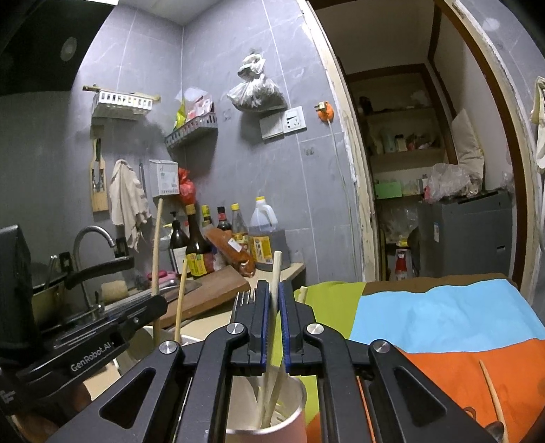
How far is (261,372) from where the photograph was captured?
0.066m

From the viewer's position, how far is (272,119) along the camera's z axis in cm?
73.2

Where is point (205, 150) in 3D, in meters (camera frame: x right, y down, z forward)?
(-0.301, -0.324, 0.913)

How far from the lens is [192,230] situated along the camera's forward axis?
0.740 m

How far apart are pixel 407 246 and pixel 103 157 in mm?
1977

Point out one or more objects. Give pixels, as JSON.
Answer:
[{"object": "wooden spoon", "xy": [494, 399]}, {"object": "pale chopstick", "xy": [277, 266]}]

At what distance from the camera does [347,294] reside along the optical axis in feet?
1.355

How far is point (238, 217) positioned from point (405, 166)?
1593 mm

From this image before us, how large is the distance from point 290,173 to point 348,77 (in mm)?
1656

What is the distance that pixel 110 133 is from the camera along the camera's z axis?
0.634 m

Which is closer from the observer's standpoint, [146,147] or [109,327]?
[109,327]

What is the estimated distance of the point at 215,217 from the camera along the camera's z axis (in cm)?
92.6

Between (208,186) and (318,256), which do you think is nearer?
(318,256)

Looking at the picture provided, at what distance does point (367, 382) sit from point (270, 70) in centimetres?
93.2

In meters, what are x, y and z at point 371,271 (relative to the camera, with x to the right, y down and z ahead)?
(0.331, 0.163, 0.656)

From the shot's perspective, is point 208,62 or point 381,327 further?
point 208,62

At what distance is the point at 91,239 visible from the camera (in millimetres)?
566

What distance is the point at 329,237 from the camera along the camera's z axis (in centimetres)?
70.7
